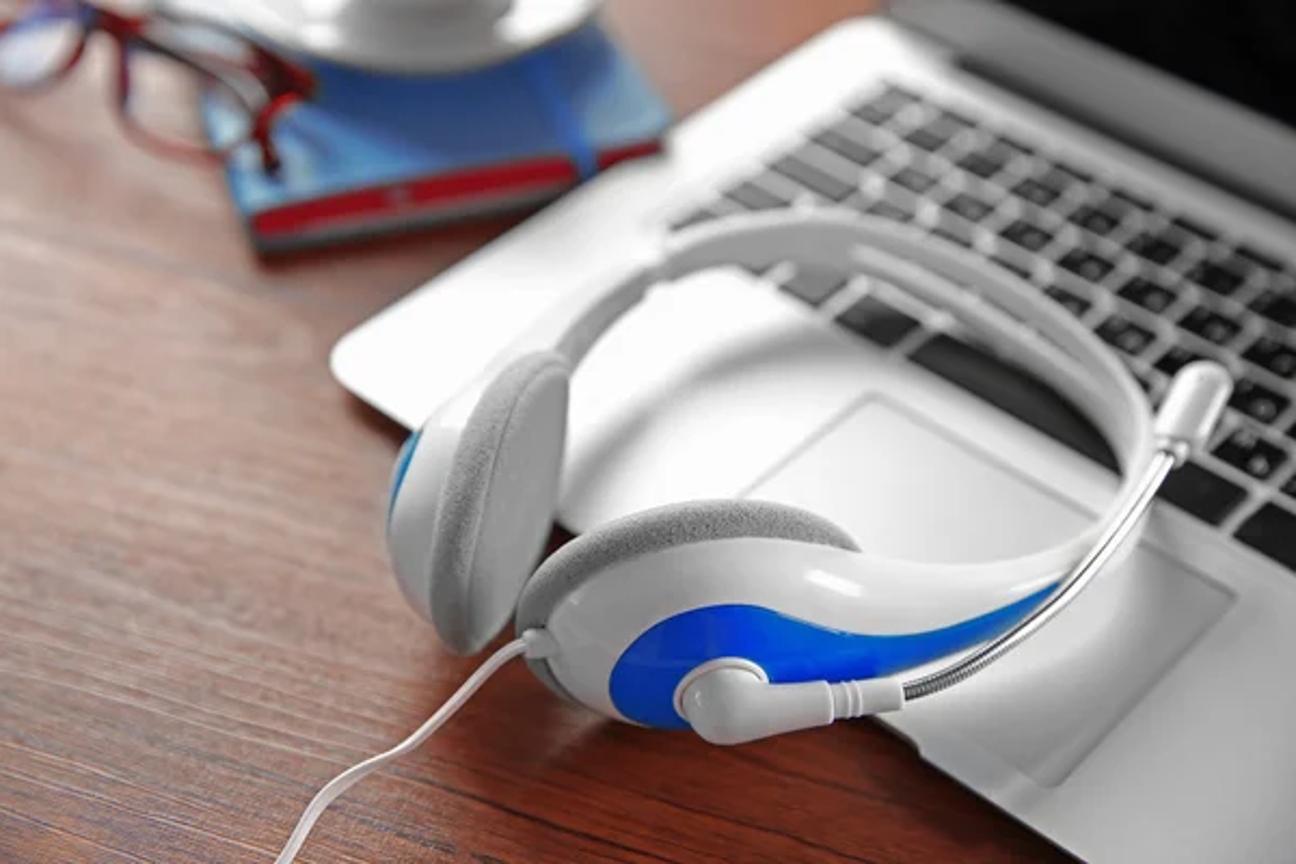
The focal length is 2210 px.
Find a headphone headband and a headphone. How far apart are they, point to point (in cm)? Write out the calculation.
Headphone headband: pixel (919, 275), depth ≈ 56.4 cm
Headphone: pixel (750, 562), depth ≈ 44.5 cm
Gap across the image ≈ 8.2 cm
Depth gap = 56.4 - 44.5 = 11.9 cm
Total distance = sqrt(gap across the image^2 + depth gap^2) = sqrt(8.2^2 + 11.9^2) = 14.5 cm
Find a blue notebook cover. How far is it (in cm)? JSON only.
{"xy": [441, 141], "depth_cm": 62.8}
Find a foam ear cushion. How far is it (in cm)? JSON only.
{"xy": [659, 538], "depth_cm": 44.4}
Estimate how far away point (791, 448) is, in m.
0.548
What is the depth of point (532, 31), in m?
0.641
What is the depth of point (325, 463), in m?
0.551
